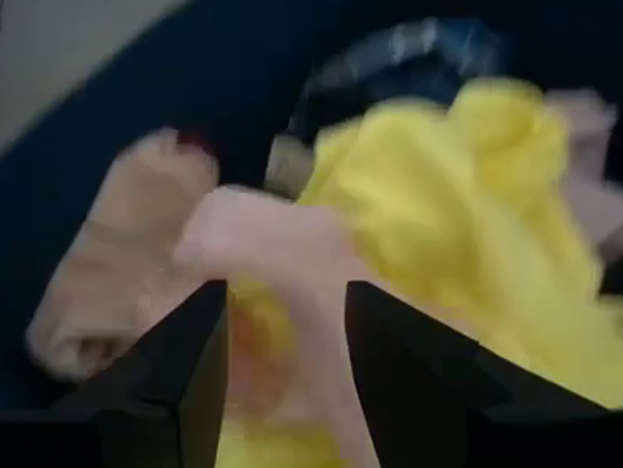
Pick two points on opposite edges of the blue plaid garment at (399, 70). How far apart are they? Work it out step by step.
Physical span ≈ 12.9 cm
Endpoints: (300, 99), (502, 41)
Span in the image = √((502 - 300)² + (99 - 41)²) = 210 px
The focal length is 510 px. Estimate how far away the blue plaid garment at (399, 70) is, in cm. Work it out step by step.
Distance from the camera = focal length × physical span / span in the image = 510 × 12.9 / 210 = 31.3 cm
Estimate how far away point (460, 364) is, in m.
0.07
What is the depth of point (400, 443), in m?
0.08
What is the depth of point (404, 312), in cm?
8.8
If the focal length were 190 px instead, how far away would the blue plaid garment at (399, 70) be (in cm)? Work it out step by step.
Distance from the camera = focal length × physical span / span in the image = 190 × 12.9 / 210 = 11.7 cm
